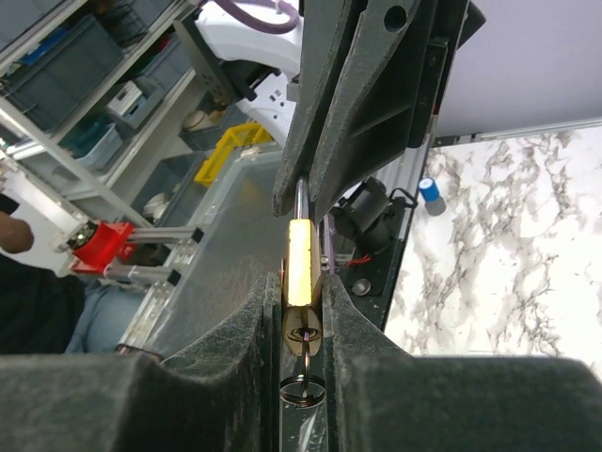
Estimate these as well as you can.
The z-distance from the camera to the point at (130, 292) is 104.2 cm.
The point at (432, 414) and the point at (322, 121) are 13.2 cm apart.
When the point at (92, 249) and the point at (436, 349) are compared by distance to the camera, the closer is the point at (436, 349).
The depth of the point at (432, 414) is 3.1 cm.
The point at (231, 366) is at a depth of 6.8 cm.
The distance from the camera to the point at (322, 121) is 15.2 cm.
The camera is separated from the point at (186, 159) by 271.8 cm.
